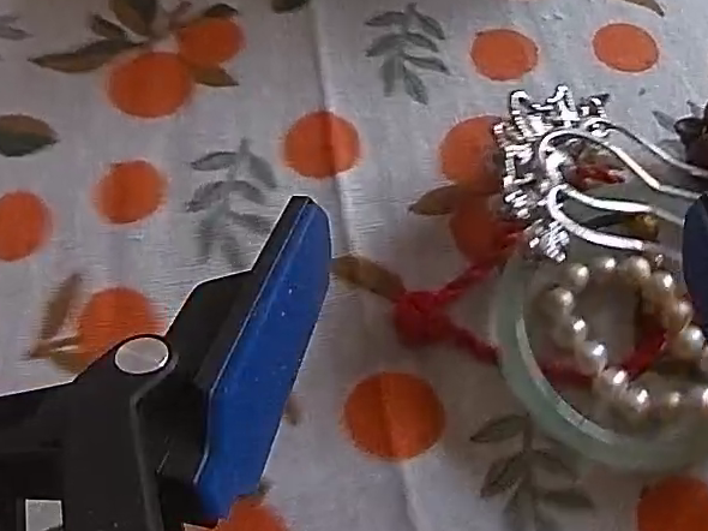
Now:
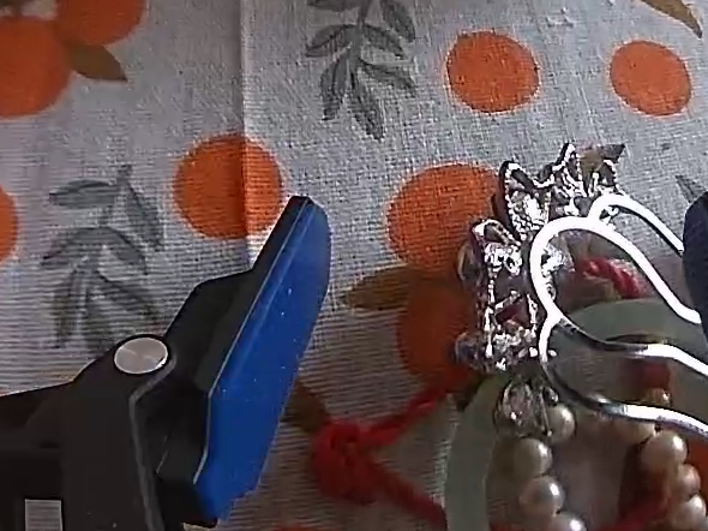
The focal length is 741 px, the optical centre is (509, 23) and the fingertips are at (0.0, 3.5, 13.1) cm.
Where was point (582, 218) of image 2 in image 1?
[576, 129]
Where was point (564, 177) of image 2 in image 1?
[560, 106]
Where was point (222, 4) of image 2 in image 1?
[302, 29]
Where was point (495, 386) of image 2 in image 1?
[524, 252]
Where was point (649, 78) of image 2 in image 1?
[625, 48]
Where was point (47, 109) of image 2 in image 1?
[179, 110]
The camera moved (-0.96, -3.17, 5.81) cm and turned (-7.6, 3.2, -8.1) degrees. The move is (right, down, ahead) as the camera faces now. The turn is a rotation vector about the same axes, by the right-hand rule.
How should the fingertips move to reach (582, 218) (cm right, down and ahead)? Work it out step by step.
Match in image 1: (576, 129)
Lens distortion: small
Without the rotation = (576, 129) rotated by (7.6, -3.2, 8.1) degrees = (526, 35)
Shift in y = 35 − 218 = -183 px
Pixels from centre = 35 − 23 = 12 px
Depth = (focal length × move down − pixels from centre × move ahead) ÷ shift = (741 × (-3.17) − 12 × 5.81) ÷ (-183) = (-2348.97 − 69.72) ÷ (-183) = -2418.69 ÷ (-183) = 13.2 cm
Right of the camera = (x − centre x) × depth ÷ focal length = (582 − 509) × 13.2 ÷ 741 = 1.3 cm
Down from the camera = (y − centre y) × depth ÷ focal length = (218 − 23) × 13.2 ÷ 741 = 3.5 cm
From the fingertips = (right, down, depth) − fingertips = (1.3, 3.5, 13.2) − (0.0, 3.5, 13.1) = (1.3, 0.0, 0.1) cm
Between the fingers? yes
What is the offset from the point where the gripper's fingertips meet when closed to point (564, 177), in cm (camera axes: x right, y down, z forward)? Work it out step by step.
Match in image 1: (560, 106)
Lens distortion: small
Without the rotation = (560, 106) rotated by (7.6, -3.2, 8.1) degrees = (513, 11)
Shift in y = 11 − 177 = -166 px
Pixels from centre = 11 − 23 = -12 px
Depth = (focal length × move down − pixels from centre × move ahead) ÷ shift = (741 × (-3.17) − (-12) × 5.81) ÷ (-166) = (-2348.97 − (-69.72)) ÷ (-166) = -2279.25 ÷ (-166) = 13.7 cm
Right of the camera = (x − centre x) × depth ÷ focal length = (564 − 509) × 13.7 ÷ 741 = 1.0 cm
Down from the camera = (y − centre y) × depth ÷ focal length = (177 − 23) × 13.7 ÷ 741 = 2.8 cm
From the fingertips = (right, down, depth) − fingertips = (1.0, 2.8, 13.7) − (0.0, 3.5, 13.1) = (1.0, -0.7, 0.6) cm
Between the fingers? maybe
